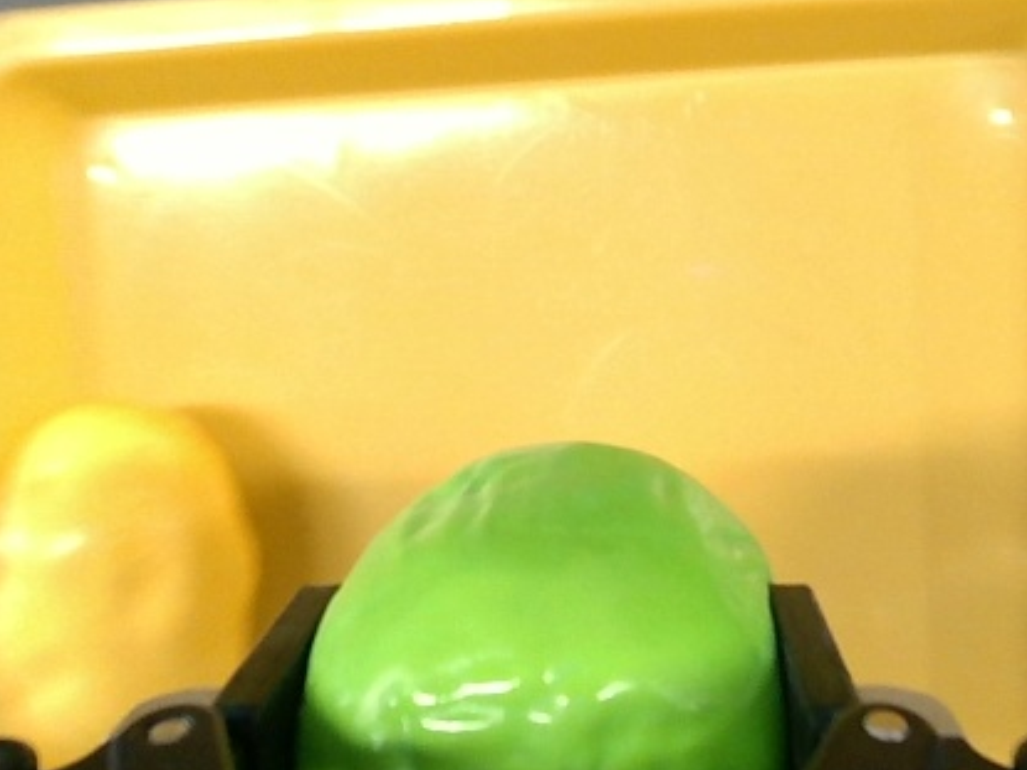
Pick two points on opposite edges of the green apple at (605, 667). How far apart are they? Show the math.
Physical span: about 6.2 cm
Opposite edges: (308, 667), (778, 667)
Apparent span = 778 - 308 = 470 px
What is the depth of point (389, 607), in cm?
12.3
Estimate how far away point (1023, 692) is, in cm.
26.5
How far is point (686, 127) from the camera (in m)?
0.267
